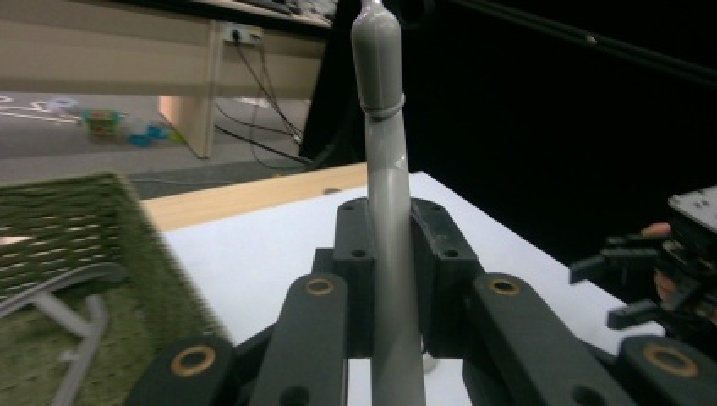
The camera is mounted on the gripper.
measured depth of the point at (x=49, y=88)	1.27 m
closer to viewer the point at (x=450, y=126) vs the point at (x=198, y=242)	the point at (x=198, y=242)
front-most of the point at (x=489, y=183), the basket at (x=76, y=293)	the basket at (x=76, y=293)
